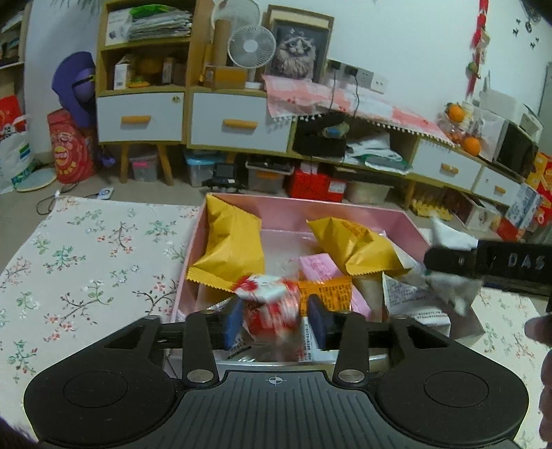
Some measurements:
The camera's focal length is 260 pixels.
[request] Quick one: the pink box at x=345, y=210 nearer the lens than the pink wrapper at x=318, y=266? (Y/N)
[reply] N.
[request] Estimate the real-world distance between the floral cloth at x=90, y=262 and the small white fan at x=251, y=47. Give it in millimeters.
[reply] 928
[request] Checking: how far is the point at x=364, y=159 from the pink wrapper at x=318, y=266? Give it in millimeters.
[reply] 861
[request] In this picture, how far from the camera is the red-and-white snack packet at x=267, y=302? Give it in millimeters.
[reply] 137
[request] Depth comparison between the floral cloth at x=90, y=262 and the small white fan at x=251, y=47: which is farther?
[reply] small white fan
[request] distance from the red-and-white snack packet at x=267, y=302 to the pink box at x=345, y=210? Give it in millimeters.
[reply] 202
